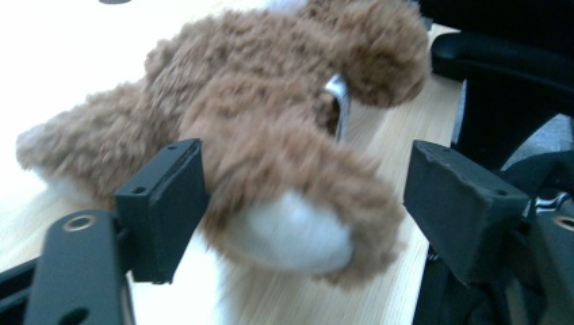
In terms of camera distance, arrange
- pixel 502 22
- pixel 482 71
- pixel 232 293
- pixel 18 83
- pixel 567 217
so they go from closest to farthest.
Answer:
pixel 567 217 < pixel 232 293 < pixel 18 83 < pixel 482 71 < pixel 502 22

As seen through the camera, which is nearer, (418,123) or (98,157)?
(98,157)

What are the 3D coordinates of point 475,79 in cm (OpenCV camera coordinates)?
(22.9, -10.1, 35.3)

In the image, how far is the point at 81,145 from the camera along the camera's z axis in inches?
7.40

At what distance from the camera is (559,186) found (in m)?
0.249

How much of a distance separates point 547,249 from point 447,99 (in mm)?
325

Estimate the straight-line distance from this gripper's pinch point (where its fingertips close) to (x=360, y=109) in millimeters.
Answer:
224

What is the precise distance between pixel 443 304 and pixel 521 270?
0.147 m

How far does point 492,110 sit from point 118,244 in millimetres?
436

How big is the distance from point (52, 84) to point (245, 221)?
1.055 feet

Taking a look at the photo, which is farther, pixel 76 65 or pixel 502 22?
pixel 502 22

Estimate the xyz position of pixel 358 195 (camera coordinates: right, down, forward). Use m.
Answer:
(0.025, 0.011, 0.102)

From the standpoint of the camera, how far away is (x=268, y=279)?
18.9cm

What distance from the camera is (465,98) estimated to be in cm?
37.6

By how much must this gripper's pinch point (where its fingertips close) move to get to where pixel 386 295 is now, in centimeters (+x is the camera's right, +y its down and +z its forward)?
(5.4, 8.3, 7.6)

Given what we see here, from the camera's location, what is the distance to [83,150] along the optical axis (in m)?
0.189

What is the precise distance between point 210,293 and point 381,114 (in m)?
0.238

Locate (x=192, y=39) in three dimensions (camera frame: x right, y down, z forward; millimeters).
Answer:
(-65, -84, 201)

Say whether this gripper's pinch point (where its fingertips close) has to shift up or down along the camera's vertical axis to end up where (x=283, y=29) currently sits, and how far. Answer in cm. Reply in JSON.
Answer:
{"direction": "up", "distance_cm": 9.4}

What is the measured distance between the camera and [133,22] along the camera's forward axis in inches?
16.12

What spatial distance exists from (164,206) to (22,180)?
0.739 ft

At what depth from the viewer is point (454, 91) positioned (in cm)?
35.3

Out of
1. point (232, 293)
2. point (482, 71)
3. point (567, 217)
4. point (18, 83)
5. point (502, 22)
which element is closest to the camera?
point (567, 217)

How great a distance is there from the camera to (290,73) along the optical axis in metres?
0.190

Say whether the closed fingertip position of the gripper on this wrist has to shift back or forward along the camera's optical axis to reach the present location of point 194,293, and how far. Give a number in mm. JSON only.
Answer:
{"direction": "forward", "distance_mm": 68}

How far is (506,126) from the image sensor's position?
38.0cm

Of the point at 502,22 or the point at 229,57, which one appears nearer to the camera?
the point at 229,57
